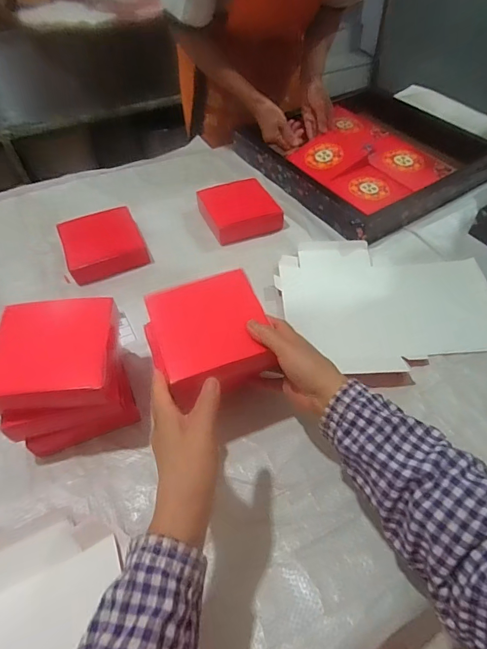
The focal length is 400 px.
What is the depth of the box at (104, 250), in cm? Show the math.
Opposite edges: (64, 257), (141, 234)
True size ≈ 14.5 cm
Size in the image = √((141 - 64)² + (257 - 234)²) = 80 px
Distance from the camera = focal length · true size / size in the image = 400 · 14.5 / 80 = 72.5 cm
